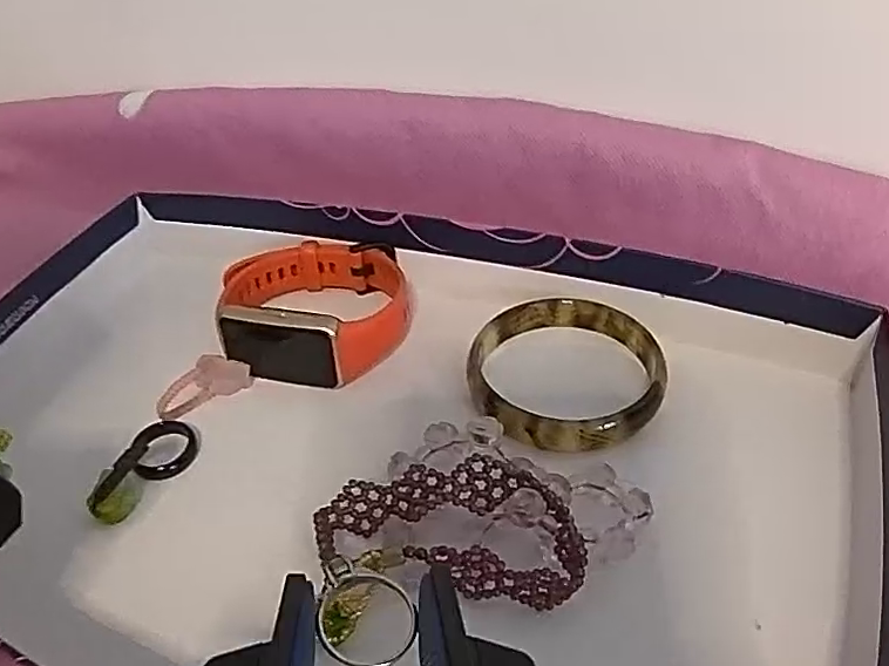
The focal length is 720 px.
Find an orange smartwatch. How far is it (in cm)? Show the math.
Position in the image: (283, 345)
Edges: (217, 307), (410, 321)
Size in the image = √((410 - 217)² + (321 - 307)²) = 194 px
Physical size ≈ 6.3 cm
Depth = focal length · physical size / size in the image = 720 · 6.3 / 194 = 23.4 cm
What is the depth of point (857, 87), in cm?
20.5
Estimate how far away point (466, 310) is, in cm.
24.6
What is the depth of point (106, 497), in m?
0.201
